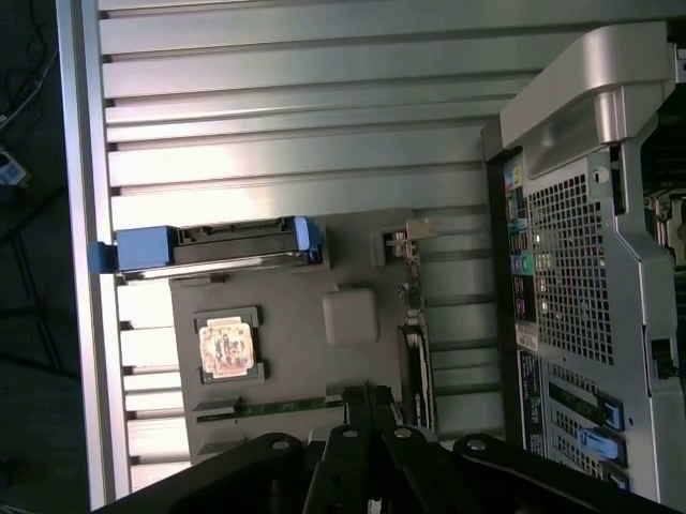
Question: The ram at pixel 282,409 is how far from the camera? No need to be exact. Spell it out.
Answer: Three hundred forty millimetres.

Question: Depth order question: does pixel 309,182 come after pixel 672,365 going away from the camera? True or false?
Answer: True.

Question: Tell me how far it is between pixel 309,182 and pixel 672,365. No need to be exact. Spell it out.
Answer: Two hundred eighty-two millimetres.

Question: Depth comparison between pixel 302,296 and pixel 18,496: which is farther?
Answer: Pixel 18,496.

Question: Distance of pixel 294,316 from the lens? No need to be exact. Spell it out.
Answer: Three hundred sixty-four millimetres.

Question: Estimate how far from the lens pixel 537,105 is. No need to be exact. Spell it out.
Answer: Two hundred sixty-four millimetres.

